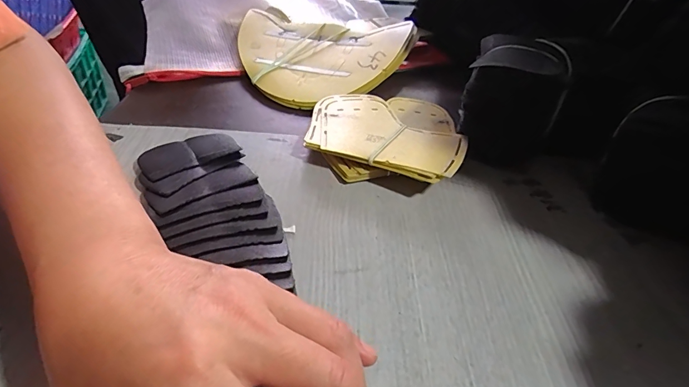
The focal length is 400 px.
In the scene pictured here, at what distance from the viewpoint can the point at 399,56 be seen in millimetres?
450

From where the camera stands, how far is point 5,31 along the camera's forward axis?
23.6 cm

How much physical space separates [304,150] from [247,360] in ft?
0.697

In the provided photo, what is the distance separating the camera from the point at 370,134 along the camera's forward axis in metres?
0.336

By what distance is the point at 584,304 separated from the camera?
0.827ft

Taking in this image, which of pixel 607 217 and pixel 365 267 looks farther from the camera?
pixel 607 217

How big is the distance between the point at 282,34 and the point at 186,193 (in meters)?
0.284

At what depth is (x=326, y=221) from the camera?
0.919 ft

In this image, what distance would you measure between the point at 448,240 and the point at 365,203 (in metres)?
0.065

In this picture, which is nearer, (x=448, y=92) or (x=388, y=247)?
(x=388, y=247)

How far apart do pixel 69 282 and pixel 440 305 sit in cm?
19.3

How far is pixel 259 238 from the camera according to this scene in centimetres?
25.2

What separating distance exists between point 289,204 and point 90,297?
0.152 meters

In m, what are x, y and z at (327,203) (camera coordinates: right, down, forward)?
(-0.013, 0.007, 0.294)

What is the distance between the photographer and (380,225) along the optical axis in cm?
28.4

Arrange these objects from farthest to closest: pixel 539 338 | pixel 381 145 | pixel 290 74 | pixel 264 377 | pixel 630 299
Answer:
pixel 290 74
pixel 381 145
pixel 630 299
pixel 539 338
pixel 264 377

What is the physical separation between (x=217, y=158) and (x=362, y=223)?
0.411 ft

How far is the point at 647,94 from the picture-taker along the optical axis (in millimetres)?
310

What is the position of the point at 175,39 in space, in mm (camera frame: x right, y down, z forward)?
(-213, -194, 486)

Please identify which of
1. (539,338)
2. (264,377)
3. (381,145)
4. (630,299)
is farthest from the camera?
(381,145)

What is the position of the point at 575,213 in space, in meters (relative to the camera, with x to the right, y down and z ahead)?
(0.179, 0.016, 0.321)

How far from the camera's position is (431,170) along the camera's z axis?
11.90 inches

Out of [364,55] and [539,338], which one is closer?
[539,338]
